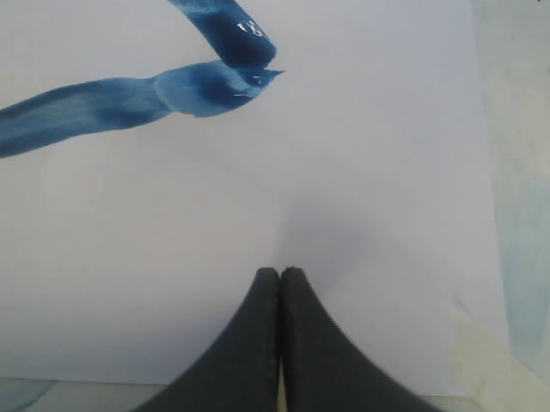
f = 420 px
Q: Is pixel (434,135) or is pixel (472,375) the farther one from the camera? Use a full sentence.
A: Between pixel (434,135) and pixel (472,375), the object deeper in the scene is pixel (434,135).
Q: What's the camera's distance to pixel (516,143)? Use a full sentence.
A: From where the picture was taken, pixel (516,143) is about 0.174 metres away.
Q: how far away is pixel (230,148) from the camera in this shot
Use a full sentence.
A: In camera coordinates, pixel (230,148) has a depth of 0.146 metres.
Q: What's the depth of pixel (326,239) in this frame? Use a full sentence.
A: The range from the camera to pixel (326,239) is 0.142 metres.
